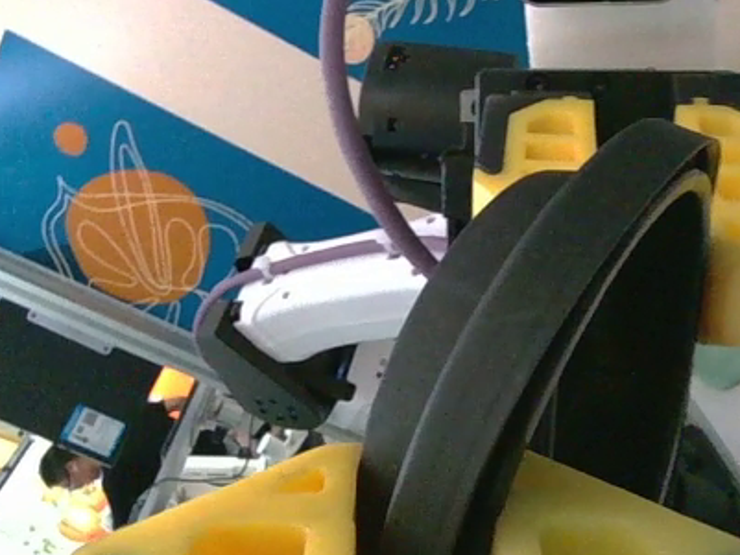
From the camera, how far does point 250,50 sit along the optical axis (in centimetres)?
73.2

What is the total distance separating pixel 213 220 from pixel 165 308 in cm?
13.0

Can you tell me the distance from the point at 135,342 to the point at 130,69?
1.032 feet

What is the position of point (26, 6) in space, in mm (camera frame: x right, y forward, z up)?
(-341, 717, 270)

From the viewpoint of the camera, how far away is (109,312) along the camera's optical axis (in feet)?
2.807

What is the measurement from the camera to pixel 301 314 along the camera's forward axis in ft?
1.394

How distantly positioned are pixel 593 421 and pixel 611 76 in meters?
0.092

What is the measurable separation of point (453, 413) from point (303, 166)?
730 millimetres

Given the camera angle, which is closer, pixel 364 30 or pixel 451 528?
pixel 451 528

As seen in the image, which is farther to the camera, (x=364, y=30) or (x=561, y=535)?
(x=364, y=30)

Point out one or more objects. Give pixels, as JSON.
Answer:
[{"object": "lid", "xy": [563, 353]}]

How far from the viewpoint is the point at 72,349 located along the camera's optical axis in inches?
38.40

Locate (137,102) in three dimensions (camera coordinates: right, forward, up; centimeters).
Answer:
(-24.2, 75.7, 18.3)

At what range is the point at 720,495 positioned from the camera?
1.870ft

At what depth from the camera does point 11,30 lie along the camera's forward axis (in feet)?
2.388

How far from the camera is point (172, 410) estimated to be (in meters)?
1.043

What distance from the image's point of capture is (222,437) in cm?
121.2

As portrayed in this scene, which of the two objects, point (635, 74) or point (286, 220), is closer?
point (635, 74)
